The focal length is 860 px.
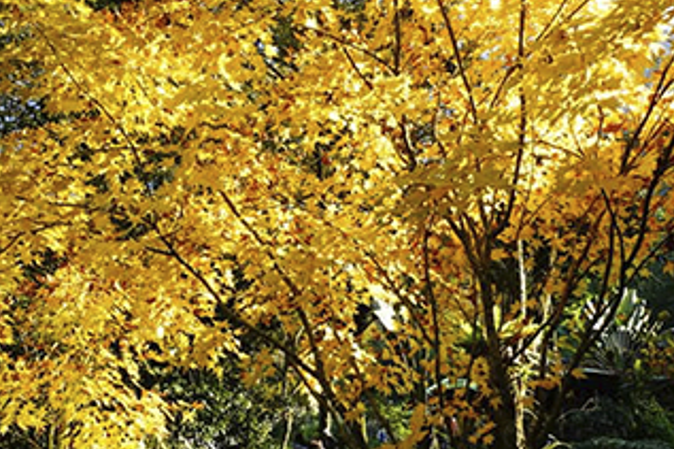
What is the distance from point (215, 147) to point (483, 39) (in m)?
1.05

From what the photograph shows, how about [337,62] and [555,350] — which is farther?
[555,350]

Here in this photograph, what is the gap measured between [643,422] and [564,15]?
8550mm

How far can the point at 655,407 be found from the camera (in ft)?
34.5

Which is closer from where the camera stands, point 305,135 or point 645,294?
point 305,135

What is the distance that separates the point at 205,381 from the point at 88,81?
27.4 ft

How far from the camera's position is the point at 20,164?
3095 millimetres

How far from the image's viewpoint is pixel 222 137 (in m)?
3.16

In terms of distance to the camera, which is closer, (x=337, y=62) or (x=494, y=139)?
(x=494, y=139)

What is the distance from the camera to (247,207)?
3.47 m

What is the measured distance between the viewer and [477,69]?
331cm

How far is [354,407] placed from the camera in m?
3.43

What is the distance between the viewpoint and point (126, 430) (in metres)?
5.70

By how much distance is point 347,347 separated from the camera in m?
3.44

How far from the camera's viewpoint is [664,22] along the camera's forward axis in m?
2.50

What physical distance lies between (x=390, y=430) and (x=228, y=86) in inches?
57.7

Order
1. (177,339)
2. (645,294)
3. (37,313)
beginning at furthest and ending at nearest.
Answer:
(645,294) → (37,313) → (177,339)

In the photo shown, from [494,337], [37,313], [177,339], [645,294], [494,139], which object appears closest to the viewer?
[494,139]

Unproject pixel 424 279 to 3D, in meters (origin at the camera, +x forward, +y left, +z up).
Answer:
(3.43, -0.35, -0.22)

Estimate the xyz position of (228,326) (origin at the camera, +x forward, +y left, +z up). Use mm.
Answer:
(3659, 464, -438)

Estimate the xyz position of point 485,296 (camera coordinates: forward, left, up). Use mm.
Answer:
(3175, -553, -270)

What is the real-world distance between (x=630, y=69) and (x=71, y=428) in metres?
4.49

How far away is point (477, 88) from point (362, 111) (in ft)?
1.56
